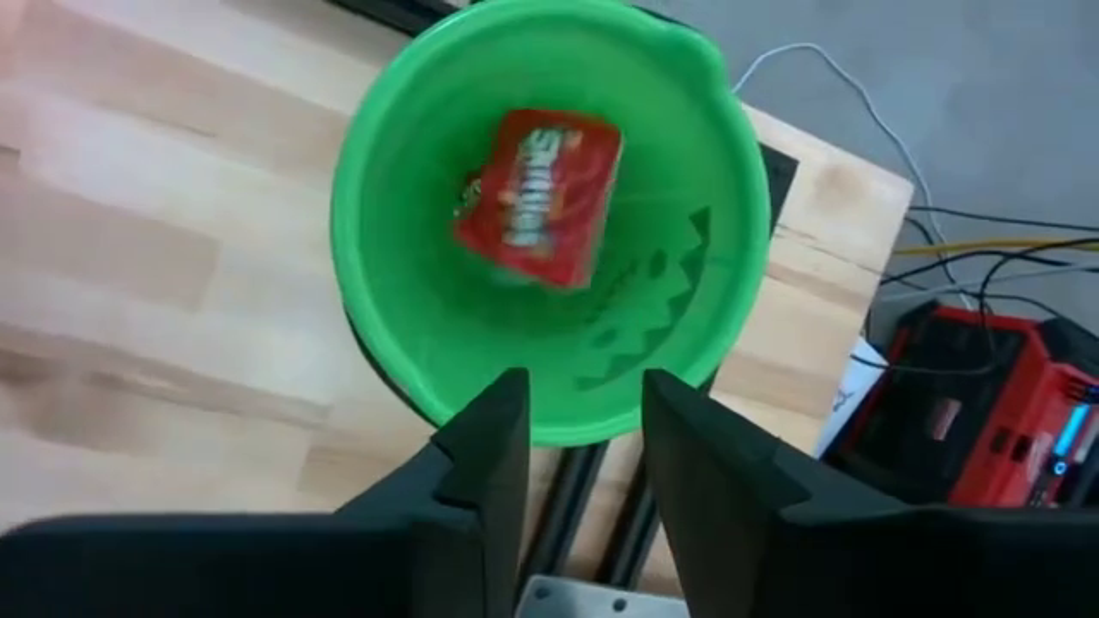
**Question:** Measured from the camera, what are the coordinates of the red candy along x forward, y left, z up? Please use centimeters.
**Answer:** (27.9, 0.6, 4.1)

